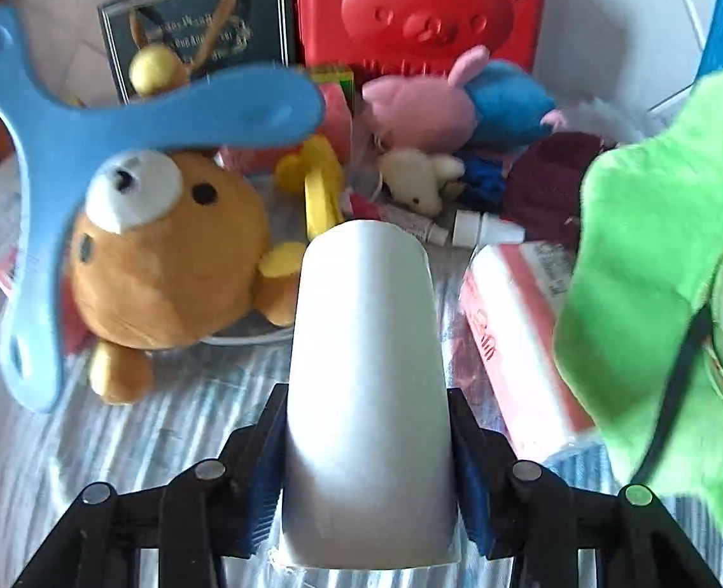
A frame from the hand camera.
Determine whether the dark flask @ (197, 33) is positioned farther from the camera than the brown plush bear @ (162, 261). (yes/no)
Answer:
Yes.
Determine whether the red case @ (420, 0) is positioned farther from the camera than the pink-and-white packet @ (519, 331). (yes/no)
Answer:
Yes.
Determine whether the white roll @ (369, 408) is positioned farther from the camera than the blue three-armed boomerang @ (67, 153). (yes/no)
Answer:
No.
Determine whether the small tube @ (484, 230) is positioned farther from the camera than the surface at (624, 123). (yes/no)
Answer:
No.
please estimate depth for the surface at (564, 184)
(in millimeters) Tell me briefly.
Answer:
The range from the camera to the surface at (564, 184) is 236mm.
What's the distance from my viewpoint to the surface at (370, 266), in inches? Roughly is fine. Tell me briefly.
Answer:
From the viewpoint of this photo, the surface at (370, 266) is 5in away.
